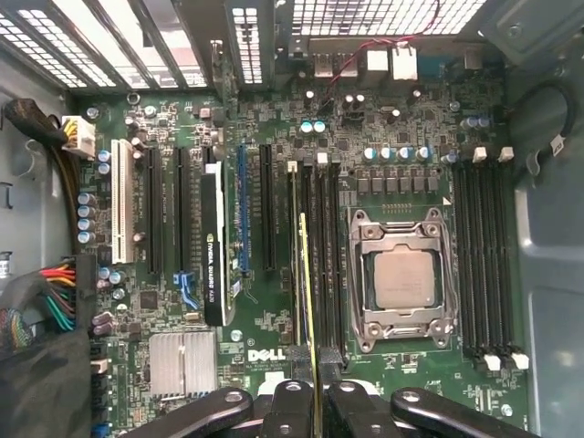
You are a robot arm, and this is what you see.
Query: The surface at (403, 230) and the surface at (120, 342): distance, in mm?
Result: 218 mm.
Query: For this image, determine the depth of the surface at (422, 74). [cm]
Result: 27.4 cm.
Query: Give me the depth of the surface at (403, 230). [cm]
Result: 26.3 cm.
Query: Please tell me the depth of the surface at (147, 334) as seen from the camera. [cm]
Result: 25.6 cm.
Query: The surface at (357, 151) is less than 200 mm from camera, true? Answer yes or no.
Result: No.
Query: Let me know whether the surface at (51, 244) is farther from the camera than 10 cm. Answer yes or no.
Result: Yes.
